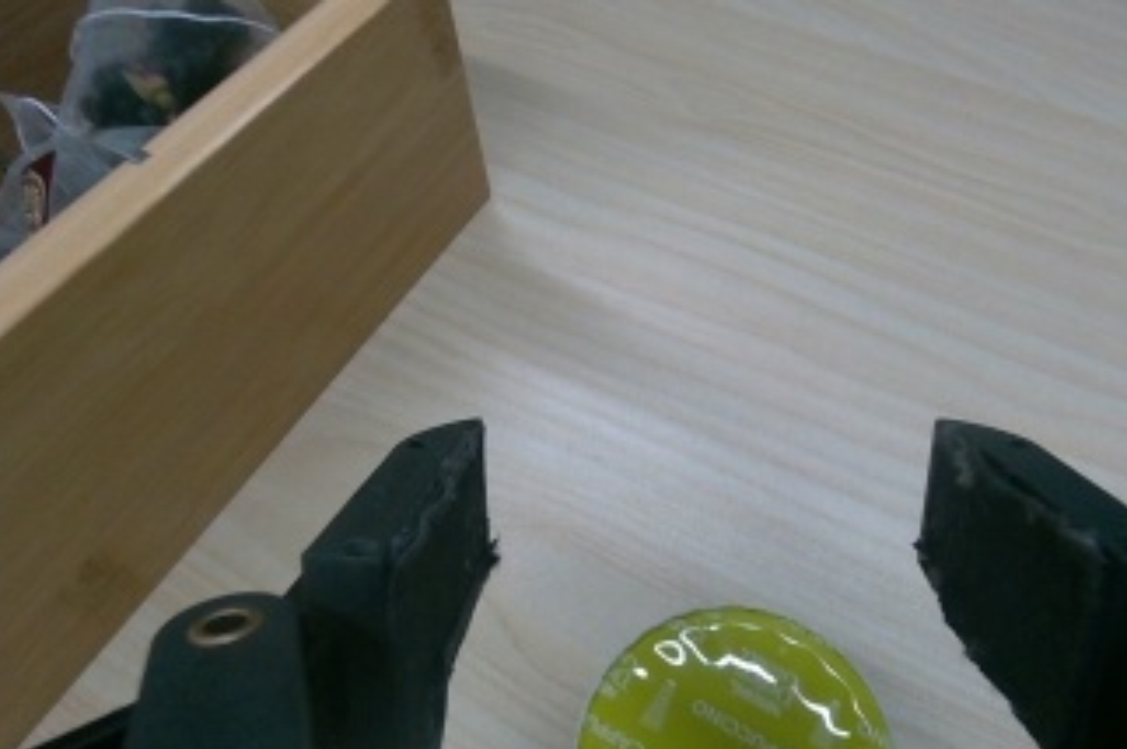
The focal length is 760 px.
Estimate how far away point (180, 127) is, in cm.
14.3
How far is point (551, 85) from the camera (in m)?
0.264
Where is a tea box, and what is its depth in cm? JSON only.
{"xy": [162, 330], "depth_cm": 14.8}
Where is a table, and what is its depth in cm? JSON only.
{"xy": [981, 225], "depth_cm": 23.2}
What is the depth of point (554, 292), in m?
0.219
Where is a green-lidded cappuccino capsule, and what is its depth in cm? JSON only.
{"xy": [740, 736], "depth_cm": 12.5}
